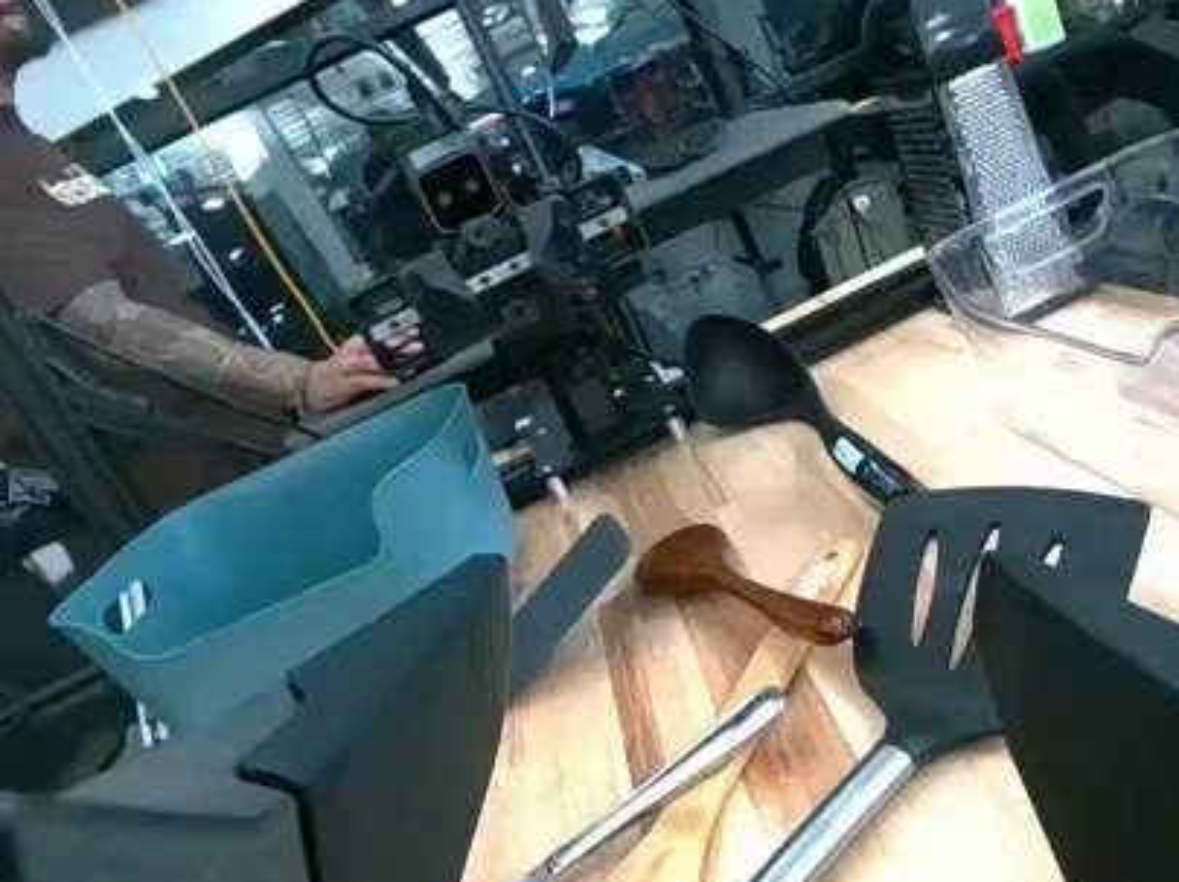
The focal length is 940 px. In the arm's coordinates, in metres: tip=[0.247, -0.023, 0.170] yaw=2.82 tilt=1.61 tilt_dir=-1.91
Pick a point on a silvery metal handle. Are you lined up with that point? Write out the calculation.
Silvery metal handle: pixel (831, 842)
Where the gripper would land, going straight down: below the picture
Gap right in the picture ≈ -0.035 m
Gap up in the picture ≈ 0.154 m
Picture right, in the arm's axes = (cos(yaw), sin(yaw)) = (cos(2.82), sin(2.82)) = (-0.949, 0.316)
Picture up, in the arm's axes = (-sin(yaw), cos(yaw)) = (-0.316, -0.949)
Move = gap right * picture right + gap up * picture up = -0.035 * (-0.949, 0.316) + 0.154 * (-0.316, -0.949) = (-0.015, -0.157) m
Target = tip + move = (0.247, -0.023) + (-0.015, -0.157) = (0.232, -0.180) m
Distance to move = sqrt((-0.015)^2 + (-0.157)^2) = 0.158 m
Lined up (within 0.02 m)? 0.158 >= 0.02, so no
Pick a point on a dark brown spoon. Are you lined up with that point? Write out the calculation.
Dark brown spoon: pixel (688, 569)
Where the gripper would land, going straight down: below the picture
Gap right in the picture ≈ -0.077 m
Gap up in the picture ≈ 0.368 m
Picture right, in the arm's axes = (cos(yaw), sin(yaw)) = (cos(2.82), sin(2.82)) = (-0.949, 0.316)
Picture up, in the arm's axes = (-sin(yaw), cos(yaw)) = (-0.316, -0.949)
Move = gap right * picture right + gap up * picture up = -0.077 * (-0.949, 0.316) + 0.368 * (-0.316, -0.949) = (-0.043, -0.374) m
Target = tip + move = (0.247, -0.023) + (-0.043, -0.374) = (0.204, -0.397) m
Distance to move = sqrt((-0.043)^2 + (-0.374)^2) = 0.376 m
Lined up (within 0.02 m)? 0.376 >= 0.02, so no
